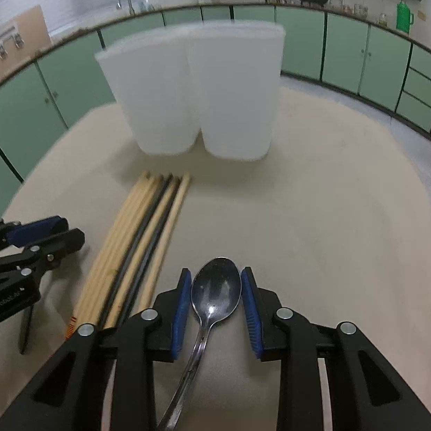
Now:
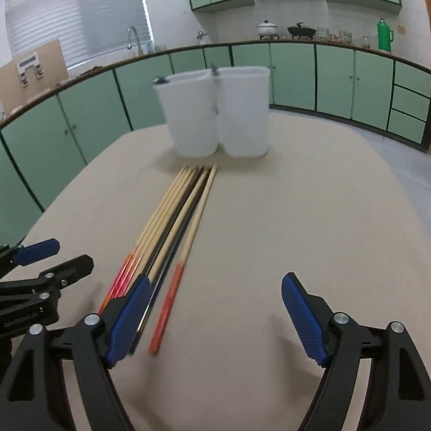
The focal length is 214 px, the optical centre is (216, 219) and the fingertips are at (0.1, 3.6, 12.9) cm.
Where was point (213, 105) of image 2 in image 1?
[186, 78]
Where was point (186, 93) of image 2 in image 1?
[140, 63]
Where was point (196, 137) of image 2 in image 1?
[163, 125]
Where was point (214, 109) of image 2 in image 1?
[188, 83]
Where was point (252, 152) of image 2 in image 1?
[246, 152]
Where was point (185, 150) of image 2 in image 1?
[149, 144]
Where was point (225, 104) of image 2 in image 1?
[203, 76]
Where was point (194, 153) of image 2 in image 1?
[162, 148]
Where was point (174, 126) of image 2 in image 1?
[128, 109]
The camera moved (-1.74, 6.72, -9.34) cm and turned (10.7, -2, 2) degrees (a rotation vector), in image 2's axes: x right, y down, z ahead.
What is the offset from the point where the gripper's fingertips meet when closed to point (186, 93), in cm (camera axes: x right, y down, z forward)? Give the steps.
Same point in image 1: (140, 63)
Lens distortion: too large to triangulate
Depth ≈ 23.1 cm
Right of the camera ≈ -3.7 cm
Down from the camera ≈ -15.5 cm
Offset = (right, down, depth) − fingertips = (-3.7, -15.5, 23.1) − (0.1, 3.6, 12.9) = (-3.8, -19.1, 10.2) cm
Between the fingers? no
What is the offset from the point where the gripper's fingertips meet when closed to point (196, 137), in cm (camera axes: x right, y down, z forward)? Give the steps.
Same point in image 1: (163, 125)
Lens distortion: large, but it mostly cancels out here
Without the rotation = (163, 125) rotated by (-10.7, 2, -2) degrees = (171, 172)
Disparity in y = 172 − 137 = 35 px
Pixels from centre = 172 − 219 = -47 px
Depth = (focal length × move down − pixels from centre × move ahead) / disparity = (214 × 6.72 − (-47) × (-9.34)) / 35 = (1438.08 − 438.98) / 35 = 999.1 / 35 = 28.5 cm
Right of the camera ≈ -2.8 cm
Down from the camera ≈ -11.5 cm
Offset = (right, down, depth) − fingertips = (-2.8, -11.5, 28.5) − (0.1, 3.6, 12.9) = (-2.9, -15.1, 15.6) cm
Between the fingers? no
